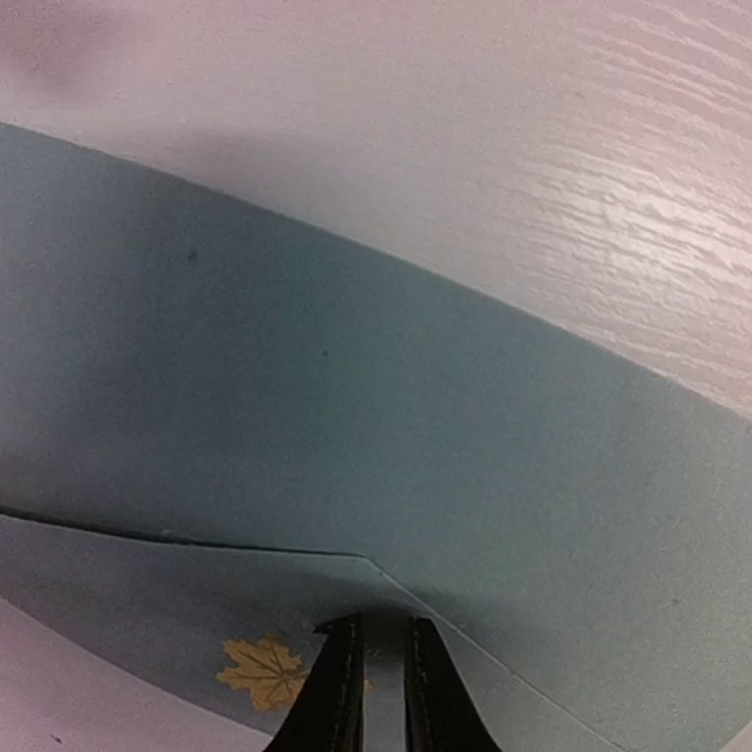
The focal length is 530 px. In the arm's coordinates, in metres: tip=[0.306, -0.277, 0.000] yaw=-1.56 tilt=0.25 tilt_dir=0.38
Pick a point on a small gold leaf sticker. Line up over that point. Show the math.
Small gold leaf sticker: at (265, 672)
Spot straight below the gripper: (387, 639)
Error right in the picture ≈ -0.026 m
Error up in the picture ≈ -0.015 m
Picture right, in the arm's axes = (cos(yaw), sin(yaw)) = (cos(-1.56), sin(-1.56)) = (0.011, -1.000)
Picture up, in the arm's axes = (-sin(yaw), cos(yaw)) = (1.000, 0.011)
Move = error right × picture right + error up × picture up = -0.026 × (0.011, -1.000) + (-0.015) × (1.000, 0.011) = (-0.015, 0.026) m
Goal = tip + move = (0.306, -0.277) + (-0.015, 0.026) = (0.291, -0.251) m
Distance to move = √((-0.015)² + 0.026²) = 0.030 m
Lined up already (within 0.02 m)? 0.030 ≥ 0.02, so no
